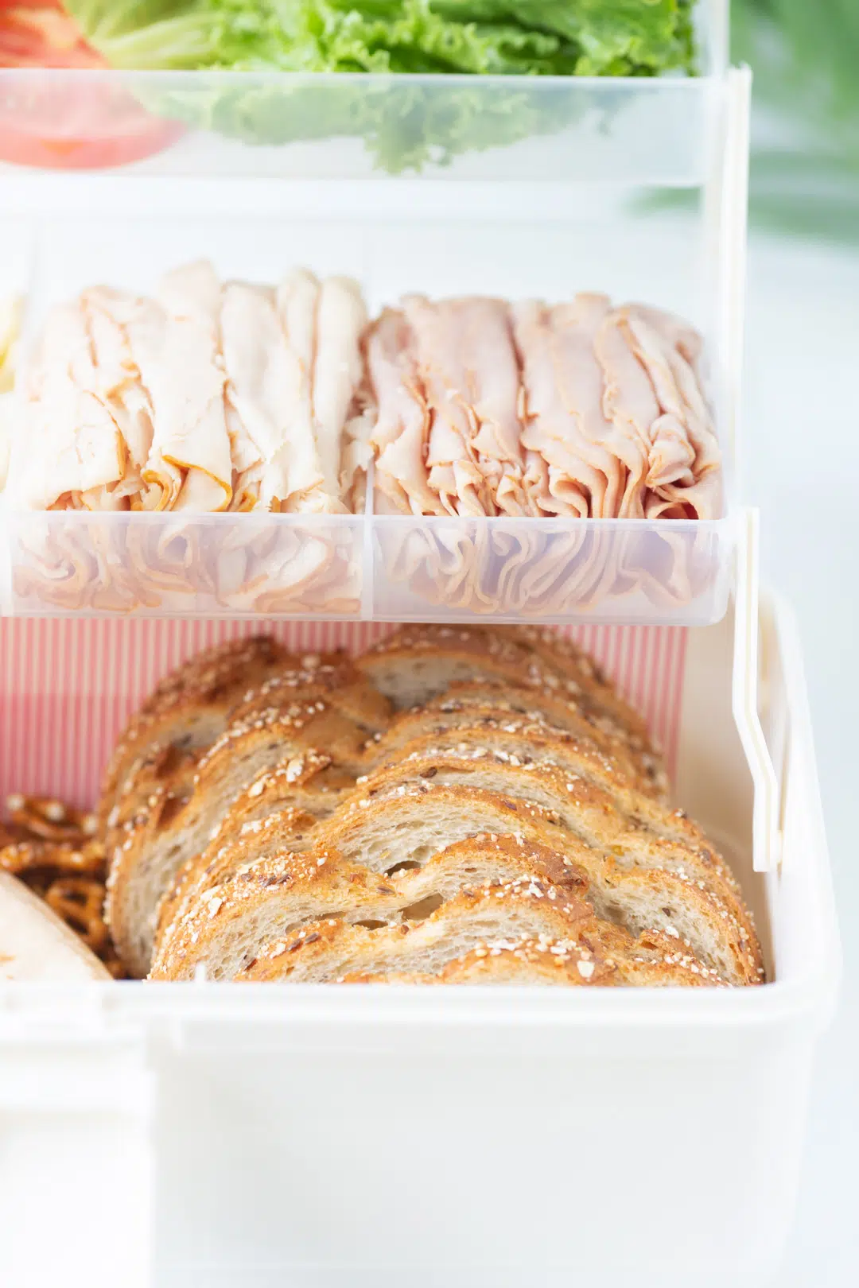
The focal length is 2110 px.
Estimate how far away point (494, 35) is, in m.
0.497
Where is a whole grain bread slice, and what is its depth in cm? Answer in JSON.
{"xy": [399, 905], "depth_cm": 44.8}
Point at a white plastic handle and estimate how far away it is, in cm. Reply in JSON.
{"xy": [736, 253], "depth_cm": 48.9}
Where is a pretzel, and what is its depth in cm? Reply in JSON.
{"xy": [81, 908], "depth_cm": 52.8}
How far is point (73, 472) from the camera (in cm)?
44.9
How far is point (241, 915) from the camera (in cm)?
44.7
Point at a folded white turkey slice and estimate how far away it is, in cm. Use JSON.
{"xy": [188, 397], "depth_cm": 46.1}
